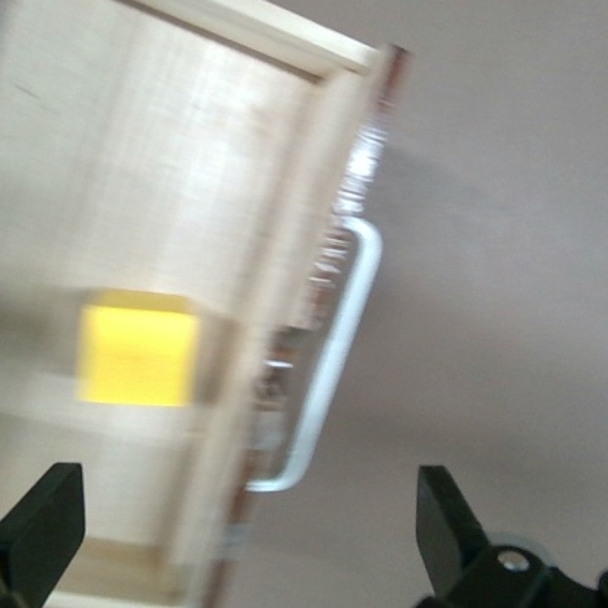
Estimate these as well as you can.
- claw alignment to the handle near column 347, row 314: right by 4.7 cm and up by 2.7 cm
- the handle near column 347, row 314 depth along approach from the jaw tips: 17.5 cm
